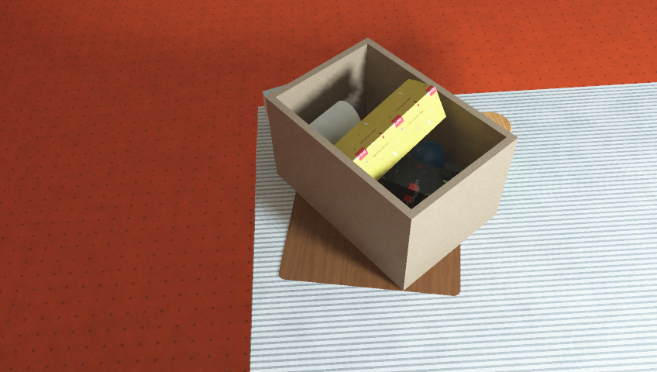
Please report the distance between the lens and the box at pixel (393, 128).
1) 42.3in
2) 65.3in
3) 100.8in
1
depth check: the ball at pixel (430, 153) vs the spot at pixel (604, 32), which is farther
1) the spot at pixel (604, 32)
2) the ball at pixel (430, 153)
1
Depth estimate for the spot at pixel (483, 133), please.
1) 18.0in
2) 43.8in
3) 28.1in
2
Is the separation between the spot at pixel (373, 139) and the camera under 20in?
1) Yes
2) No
2
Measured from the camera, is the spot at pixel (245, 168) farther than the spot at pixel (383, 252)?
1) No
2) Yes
2
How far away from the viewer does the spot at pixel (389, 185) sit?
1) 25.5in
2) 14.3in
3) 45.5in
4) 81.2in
3
